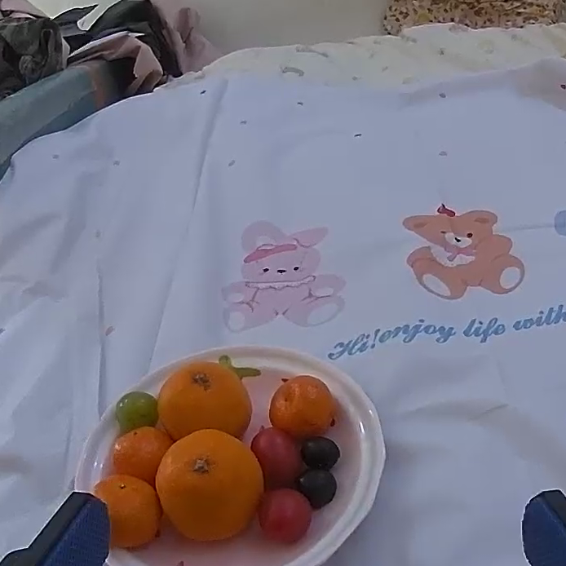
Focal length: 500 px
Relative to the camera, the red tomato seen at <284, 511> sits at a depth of 11 inches.
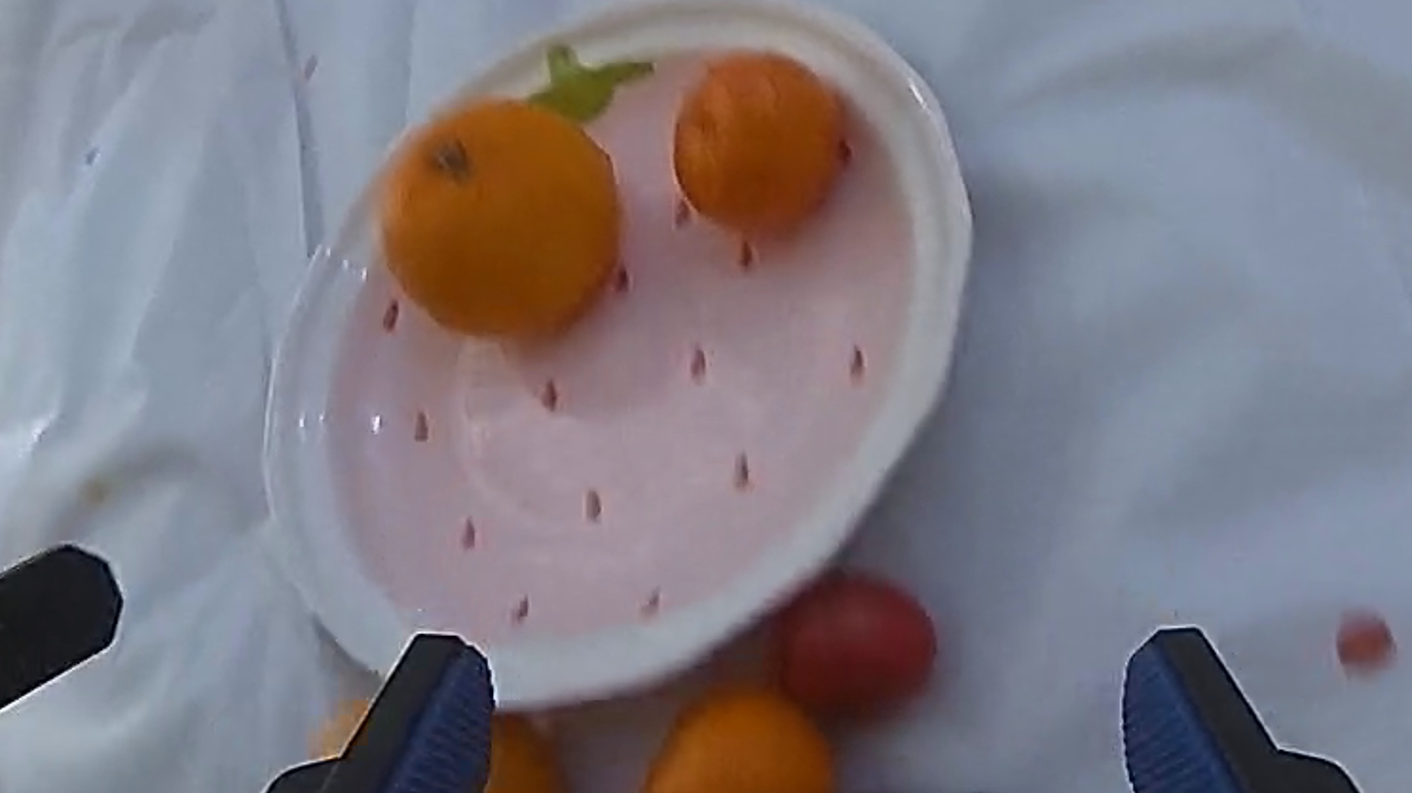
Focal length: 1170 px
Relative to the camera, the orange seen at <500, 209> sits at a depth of 11 inches.
